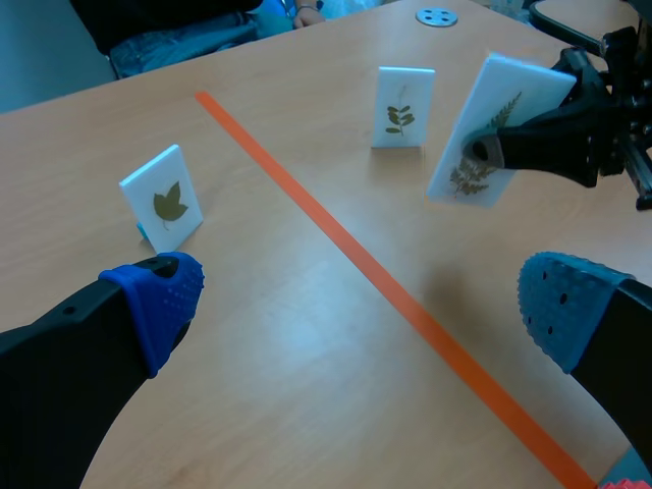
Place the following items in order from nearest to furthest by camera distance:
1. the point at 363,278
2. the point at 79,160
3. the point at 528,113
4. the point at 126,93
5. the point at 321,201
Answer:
the point at 528,113
the point at 363,278
the point at 321,201
the point at 79,160
the point at 126,93

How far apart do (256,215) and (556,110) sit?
280mm

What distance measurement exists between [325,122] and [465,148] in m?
0.273

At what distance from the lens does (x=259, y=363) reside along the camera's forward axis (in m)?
0.318

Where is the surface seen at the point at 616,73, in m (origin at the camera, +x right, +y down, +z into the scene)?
(0.163, -0.102, 0.226)

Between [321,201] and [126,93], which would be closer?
[321,201]

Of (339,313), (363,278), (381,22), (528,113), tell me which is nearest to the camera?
(528,113)

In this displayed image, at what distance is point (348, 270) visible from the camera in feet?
1.233

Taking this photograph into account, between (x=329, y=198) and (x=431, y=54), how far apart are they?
0.376 meters

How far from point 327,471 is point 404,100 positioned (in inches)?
14.73

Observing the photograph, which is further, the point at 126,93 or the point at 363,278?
the point at 126,93

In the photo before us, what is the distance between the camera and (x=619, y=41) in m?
0.223

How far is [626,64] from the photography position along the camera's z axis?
0.729 feet

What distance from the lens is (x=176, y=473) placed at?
0.883ft

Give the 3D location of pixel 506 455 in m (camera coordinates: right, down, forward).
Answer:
(0.125, 0.144, 0.280)

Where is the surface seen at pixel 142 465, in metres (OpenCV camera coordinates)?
(-0.128, 0.146, 0.272)

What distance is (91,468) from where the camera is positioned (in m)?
0.270

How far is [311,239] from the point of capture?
0.398 meters

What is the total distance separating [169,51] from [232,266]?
2.376 feet

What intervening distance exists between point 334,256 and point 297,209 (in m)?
0.072

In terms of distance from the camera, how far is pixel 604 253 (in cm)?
39.8

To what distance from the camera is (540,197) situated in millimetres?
445

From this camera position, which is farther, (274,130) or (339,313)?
(274,130)
